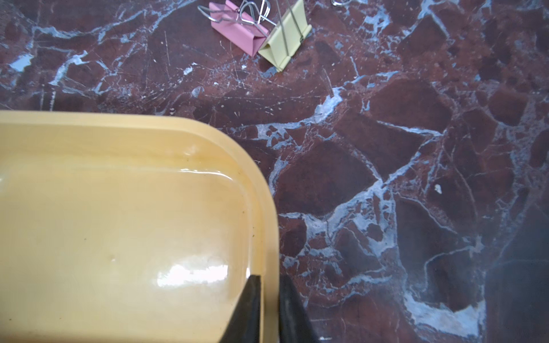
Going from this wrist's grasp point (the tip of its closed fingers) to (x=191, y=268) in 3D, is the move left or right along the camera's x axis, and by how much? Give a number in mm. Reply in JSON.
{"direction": "left", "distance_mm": 58}

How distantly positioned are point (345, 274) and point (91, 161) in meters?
0.216

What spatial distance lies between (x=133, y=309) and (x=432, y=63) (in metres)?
0.320

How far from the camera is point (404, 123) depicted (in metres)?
0.173

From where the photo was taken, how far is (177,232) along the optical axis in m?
0.146

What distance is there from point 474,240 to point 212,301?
0.705 feet

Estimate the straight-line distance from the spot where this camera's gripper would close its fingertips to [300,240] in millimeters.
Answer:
68

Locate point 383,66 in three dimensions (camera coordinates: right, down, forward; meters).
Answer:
(0.109, -0.093, 0.182)

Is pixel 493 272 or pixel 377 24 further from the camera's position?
pixel 377 24

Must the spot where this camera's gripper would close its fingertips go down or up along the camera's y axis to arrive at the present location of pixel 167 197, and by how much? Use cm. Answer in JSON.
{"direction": "up", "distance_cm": 3.3}

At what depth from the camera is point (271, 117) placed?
17.4 centimetres

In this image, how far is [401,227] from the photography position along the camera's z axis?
0.160m

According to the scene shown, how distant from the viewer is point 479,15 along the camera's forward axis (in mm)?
191

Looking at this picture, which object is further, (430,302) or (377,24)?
(377,24)

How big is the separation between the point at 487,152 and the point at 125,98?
32.7 cm

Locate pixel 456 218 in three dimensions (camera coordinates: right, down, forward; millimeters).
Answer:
(158, 36, 161)

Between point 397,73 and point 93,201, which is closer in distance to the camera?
point 93,201

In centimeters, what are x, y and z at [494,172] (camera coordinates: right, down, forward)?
(19.7, 0.0, 16.7)

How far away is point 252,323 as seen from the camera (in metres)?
0.065

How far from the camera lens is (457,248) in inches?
6.19

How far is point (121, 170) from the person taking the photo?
15.0cm

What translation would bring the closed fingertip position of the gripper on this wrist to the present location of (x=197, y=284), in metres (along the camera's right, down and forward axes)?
(-0.052, 0.026, 0.046)

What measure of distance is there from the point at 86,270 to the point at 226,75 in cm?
18.4

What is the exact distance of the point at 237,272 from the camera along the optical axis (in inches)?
5.60

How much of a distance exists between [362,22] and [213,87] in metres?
0.157
